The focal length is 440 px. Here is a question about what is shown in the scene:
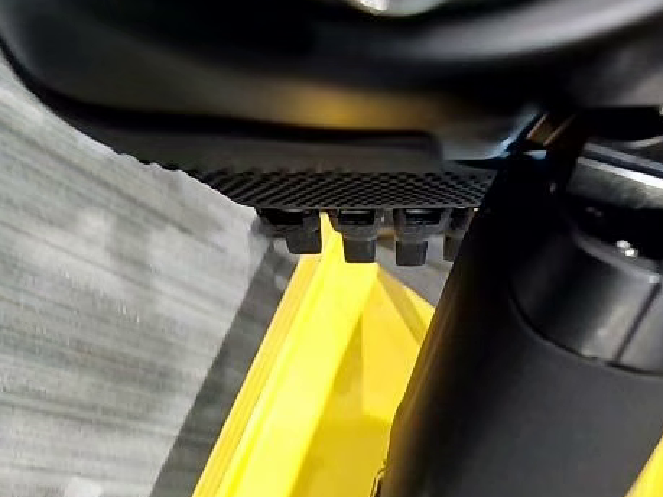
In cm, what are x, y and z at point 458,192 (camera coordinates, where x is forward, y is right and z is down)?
(8.5, 2.5, -1.1)

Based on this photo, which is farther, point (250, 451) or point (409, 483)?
point (250, 451)

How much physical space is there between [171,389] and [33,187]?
0.308 metres

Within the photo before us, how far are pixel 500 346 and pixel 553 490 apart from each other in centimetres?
2.9

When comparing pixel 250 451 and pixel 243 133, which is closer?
pixel 243 133

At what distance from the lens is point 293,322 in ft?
1.729

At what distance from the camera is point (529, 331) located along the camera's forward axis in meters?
0.059

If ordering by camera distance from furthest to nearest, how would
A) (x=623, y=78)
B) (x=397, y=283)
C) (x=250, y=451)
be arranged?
1. (x=397, y=283)
2. (x=250, y=451)
3. (x=623, y=78)

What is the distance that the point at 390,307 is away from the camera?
61.1cm

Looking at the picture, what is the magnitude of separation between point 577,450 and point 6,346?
2.086 feet

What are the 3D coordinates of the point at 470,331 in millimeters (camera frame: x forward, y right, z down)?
(67, 22, 13)

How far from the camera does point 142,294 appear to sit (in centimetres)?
62.6

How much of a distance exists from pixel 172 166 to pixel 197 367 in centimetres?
65.0

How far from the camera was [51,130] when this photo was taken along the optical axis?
1.842 feet

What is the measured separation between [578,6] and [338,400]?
572 mm

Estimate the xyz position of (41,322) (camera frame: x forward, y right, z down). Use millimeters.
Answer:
(562, -341, 91)

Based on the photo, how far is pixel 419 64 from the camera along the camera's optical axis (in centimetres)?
5.0

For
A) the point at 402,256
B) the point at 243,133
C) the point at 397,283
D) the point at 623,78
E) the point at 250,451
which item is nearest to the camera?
the point at 623,78

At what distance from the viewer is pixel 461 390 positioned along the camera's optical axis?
7.0cm

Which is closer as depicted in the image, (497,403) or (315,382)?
(497,403)

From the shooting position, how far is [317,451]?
21.65 inches

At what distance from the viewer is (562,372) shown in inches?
2.27

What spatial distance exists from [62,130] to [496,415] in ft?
2.047
